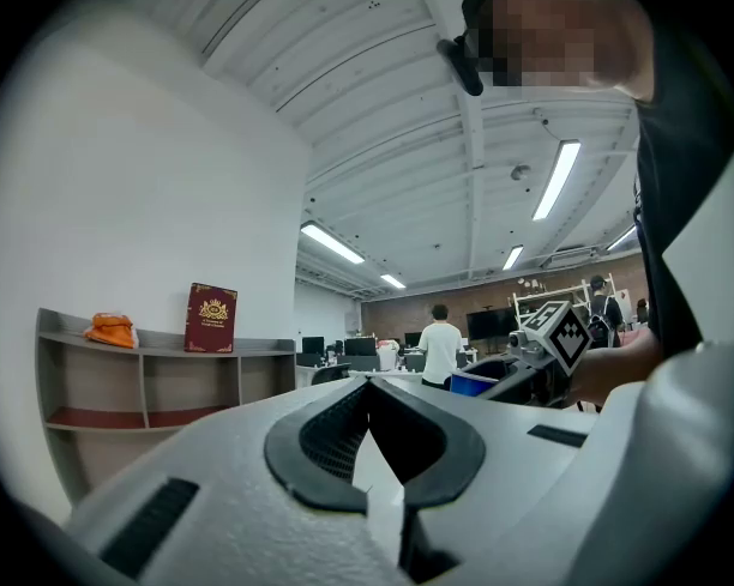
- What's the z-distance of pixel <348, 349> from the camera? I need it in feet. Format: JSON
- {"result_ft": 10}
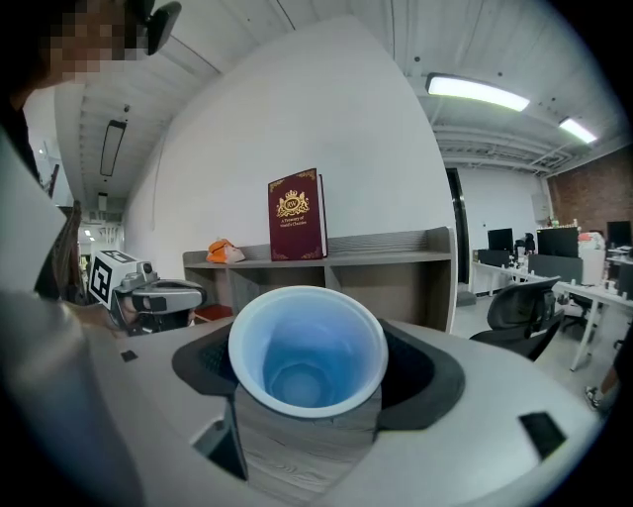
- What's the z-distance of pixel <428, 229> from the camera? I need it in feet. Format: JSON
- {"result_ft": 1}
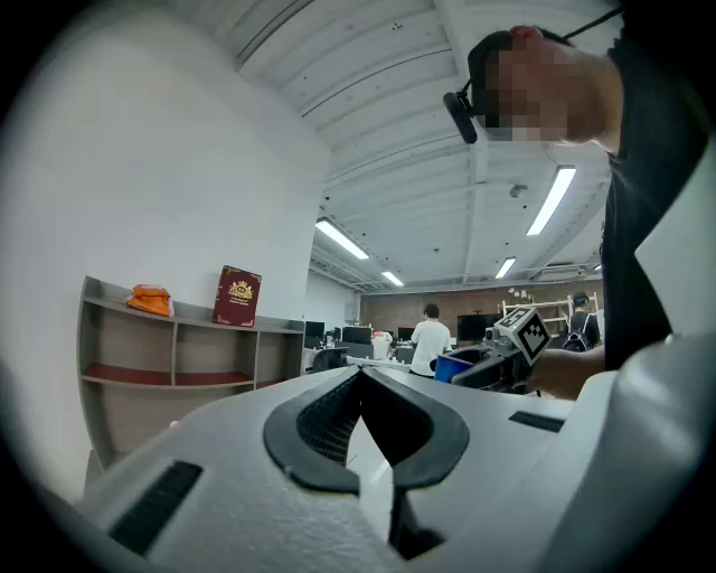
- What's the z-distance of pixel <308, 184> from the camera? I need it in feet. Format: JSON
- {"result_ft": 4}
